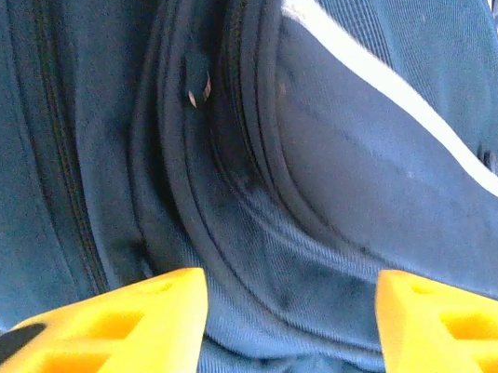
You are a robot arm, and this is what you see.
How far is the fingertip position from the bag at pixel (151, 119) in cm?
5.9
